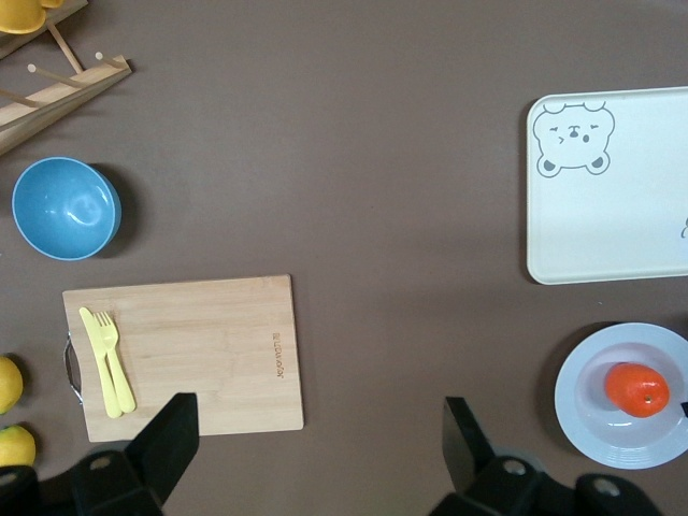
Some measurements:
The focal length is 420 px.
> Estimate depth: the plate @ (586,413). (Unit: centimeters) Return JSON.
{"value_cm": 63}
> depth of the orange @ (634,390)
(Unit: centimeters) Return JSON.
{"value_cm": 59}
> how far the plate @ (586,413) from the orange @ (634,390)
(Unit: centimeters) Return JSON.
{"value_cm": 8}
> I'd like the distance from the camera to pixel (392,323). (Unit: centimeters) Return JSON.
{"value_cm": 62}
